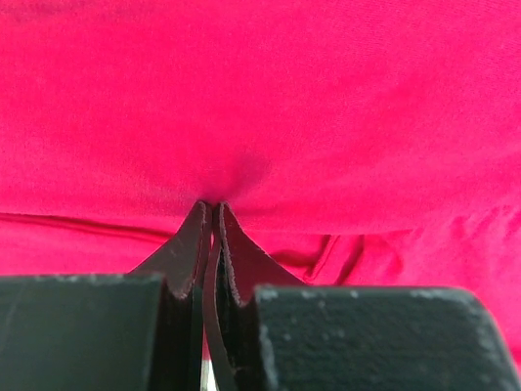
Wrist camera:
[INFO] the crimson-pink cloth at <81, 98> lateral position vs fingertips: left: 43 millimetres
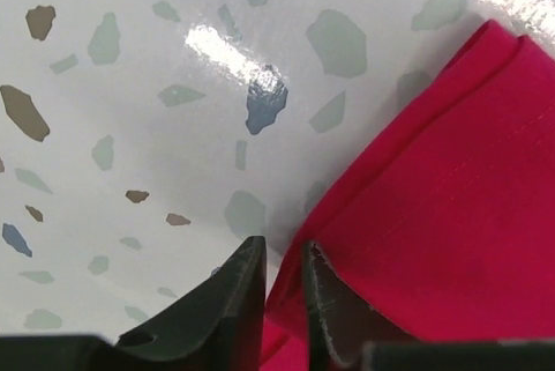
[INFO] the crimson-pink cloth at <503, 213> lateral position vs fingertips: right: 69 millimetres
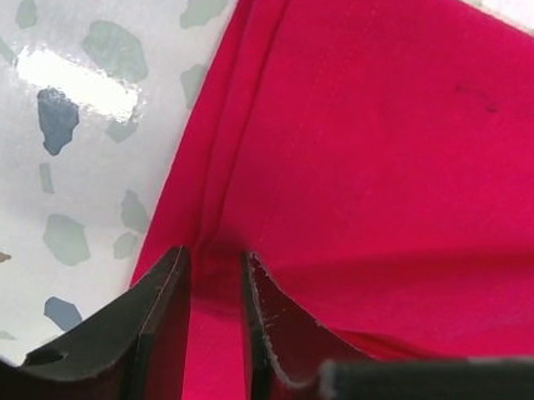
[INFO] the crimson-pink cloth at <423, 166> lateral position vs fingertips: right: 64 millimetres
